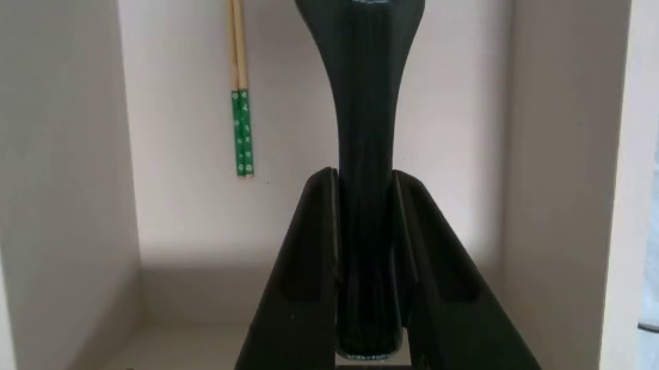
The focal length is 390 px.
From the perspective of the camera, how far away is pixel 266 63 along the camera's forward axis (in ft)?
1.103

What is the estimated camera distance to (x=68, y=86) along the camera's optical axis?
270 millimetres

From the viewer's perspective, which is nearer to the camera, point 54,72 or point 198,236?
point 54,72

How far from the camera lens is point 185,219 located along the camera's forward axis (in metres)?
0.356

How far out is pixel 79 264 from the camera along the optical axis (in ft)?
0.913

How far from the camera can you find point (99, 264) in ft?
0.985

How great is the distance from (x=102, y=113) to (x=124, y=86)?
39mm

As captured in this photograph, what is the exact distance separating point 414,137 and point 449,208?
72 mm

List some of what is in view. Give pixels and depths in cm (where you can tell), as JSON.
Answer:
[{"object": "chopsticks", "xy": [239, 86], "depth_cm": 33.5}, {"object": "black utensil", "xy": [361, 110]}]

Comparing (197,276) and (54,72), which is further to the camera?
(197,276)

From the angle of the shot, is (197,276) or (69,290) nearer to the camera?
(69,290)

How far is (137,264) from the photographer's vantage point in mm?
351

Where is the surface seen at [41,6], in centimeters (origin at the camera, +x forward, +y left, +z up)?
(24.7, 18.1, 11.2)

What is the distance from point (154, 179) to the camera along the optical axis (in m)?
0.349

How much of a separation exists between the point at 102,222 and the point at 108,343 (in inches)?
3.80

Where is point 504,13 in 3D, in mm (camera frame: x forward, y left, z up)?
(318, -144, 141)

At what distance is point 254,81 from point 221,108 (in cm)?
3.7

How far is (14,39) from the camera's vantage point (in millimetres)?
229
